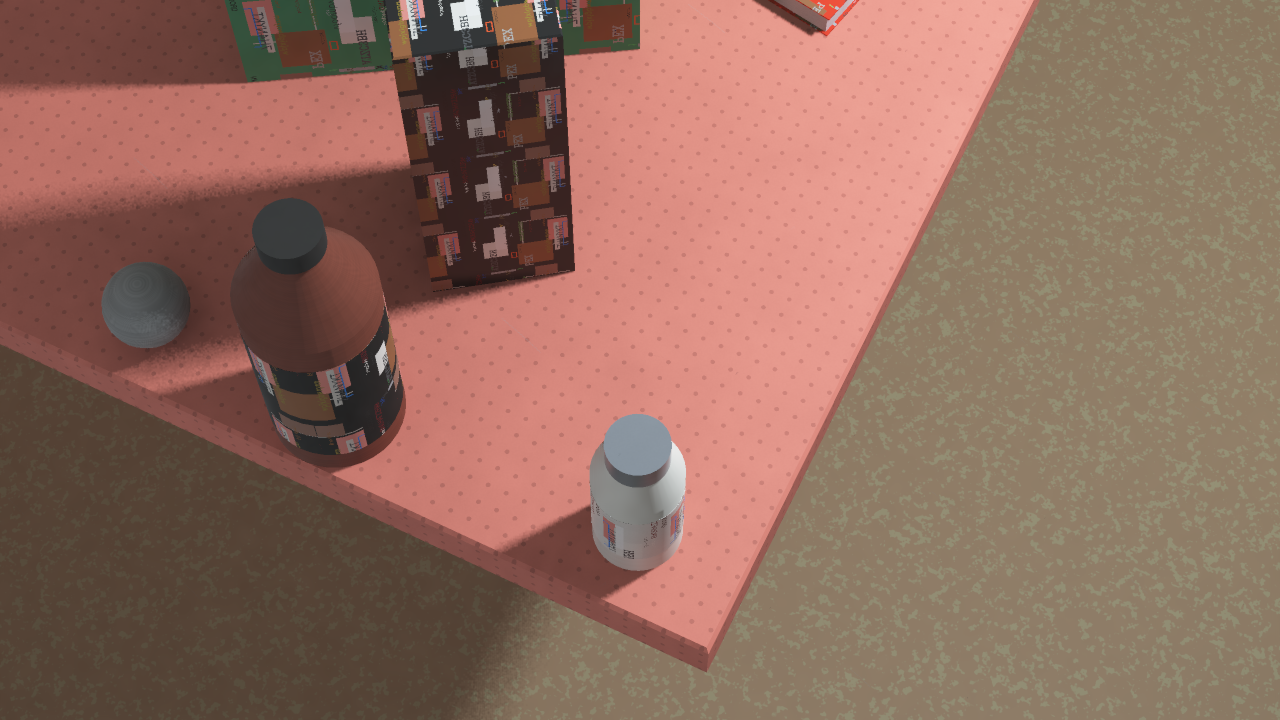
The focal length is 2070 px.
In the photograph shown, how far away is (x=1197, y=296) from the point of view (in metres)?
1.760

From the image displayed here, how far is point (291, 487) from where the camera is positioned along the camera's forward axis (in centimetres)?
167.6

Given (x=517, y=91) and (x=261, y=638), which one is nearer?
(x=517, y=91)

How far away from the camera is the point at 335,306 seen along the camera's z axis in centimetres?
89.5

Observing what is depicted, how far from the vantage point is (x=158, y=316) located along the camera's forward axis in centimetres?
100.5

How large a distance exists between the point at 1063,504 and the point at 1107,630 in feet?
0.361

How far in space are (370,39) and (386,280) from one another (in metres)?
0.133

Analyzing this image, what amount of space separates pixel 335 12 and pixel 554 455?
25.9 cm

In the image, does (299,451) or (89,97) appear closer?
(299,451)

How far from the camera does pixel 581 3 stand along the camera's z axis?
1080mm

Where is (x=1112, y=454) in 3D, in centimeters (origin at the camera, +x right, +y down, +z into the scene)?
(38.6, 7.7, 169.2)

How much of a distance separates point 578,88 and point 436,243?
0.149 metres

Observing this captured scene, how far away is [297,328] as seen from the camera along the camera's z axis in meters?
0.894

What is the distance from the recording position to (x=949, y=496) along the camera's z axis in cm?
167.4

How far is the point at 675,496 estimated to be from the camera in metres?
0.927

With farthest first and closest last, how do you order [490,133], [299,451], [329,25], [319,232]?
[329,25]
[299,451]
[490,133]
[319,232]

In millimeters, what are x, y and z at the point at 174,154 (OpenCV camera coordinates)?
(-245, -108, 1090)
